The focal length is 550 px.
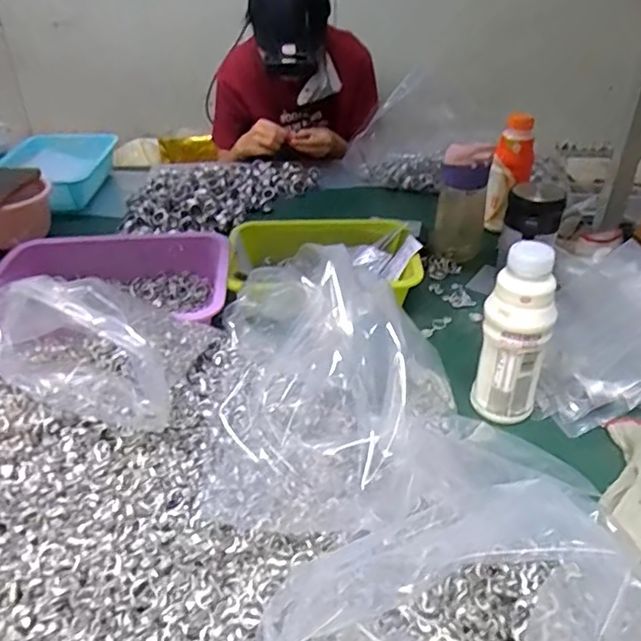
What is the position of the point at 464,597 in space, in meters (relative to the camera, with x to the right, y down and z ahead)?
(0.108, 0.207, 0.415)

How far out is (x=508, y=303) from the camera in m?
0.523

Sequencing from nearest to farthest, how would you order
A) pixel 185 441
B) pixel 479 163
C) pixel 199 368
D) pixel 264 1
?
pixel 185 441
pixel 199 368
pixel 479 163
pixel 264 1

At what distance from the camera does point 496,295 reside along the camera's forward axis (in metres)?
0.533

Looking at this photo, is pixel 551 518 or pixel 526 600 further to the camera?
pixel 551 518

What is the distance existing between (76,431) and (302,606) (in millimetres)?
250

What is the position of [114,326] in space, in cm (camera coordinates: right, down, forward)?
(-16.8, 0.4, 45.0)

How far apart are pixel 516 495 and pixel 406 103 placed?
853 millimetres

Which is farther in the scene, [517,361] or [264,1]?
[264,1]

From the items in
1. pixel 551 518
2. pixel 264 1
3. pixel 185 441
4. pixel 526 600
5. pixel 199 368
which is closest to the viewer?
pixel 526 600

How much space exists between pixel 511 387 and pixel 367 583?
0.249 meters

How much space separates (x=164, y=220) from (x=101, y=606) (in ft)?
2.161

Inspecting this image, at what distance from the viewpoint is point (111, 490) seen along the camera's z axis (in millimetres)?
463

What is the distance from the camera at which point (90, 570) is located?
1.354 feet

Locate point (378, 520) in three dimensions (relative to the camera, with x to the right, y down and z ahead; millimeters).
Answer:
(48, 163, 452)

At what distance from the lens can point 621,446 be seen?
1.827ft

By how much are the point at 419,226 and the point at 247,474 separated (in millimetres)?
542

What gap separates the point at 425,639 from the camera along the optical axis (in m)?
0.392

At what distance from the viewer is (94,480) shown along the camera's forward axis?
0.473 m

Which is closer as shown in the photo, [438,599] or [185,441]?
[438,599]

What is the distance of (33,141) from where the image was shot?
105.6 centimetres

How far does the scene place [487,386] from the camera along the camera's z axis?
0.576m

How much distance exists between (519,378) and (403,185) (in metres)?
0.620
